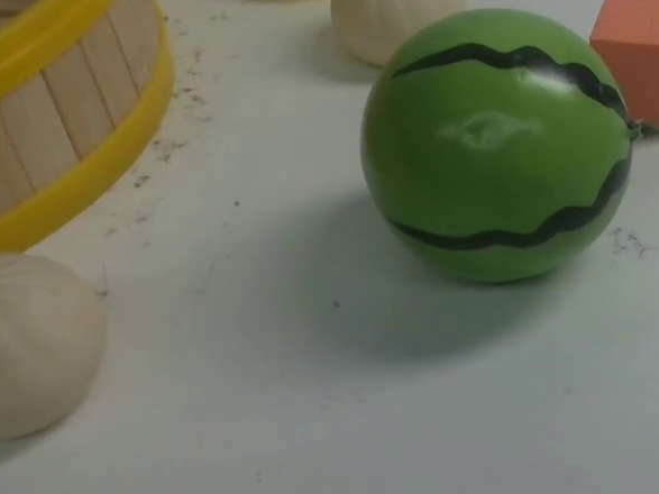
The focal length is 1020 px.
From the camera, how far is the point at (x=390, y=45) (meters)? 0.365 m.
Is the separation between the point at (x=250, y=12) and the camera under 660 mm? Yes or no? Yes.
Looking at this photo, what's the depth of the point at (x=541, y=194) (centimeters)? 24.9 cm.
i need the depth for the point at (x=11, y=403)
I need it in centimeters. 27.2 cm.
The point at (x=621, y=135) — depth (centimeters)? 25.6 cm.
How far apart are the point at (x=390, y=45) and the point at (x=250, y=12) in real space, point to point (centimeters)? 8.3 cm.
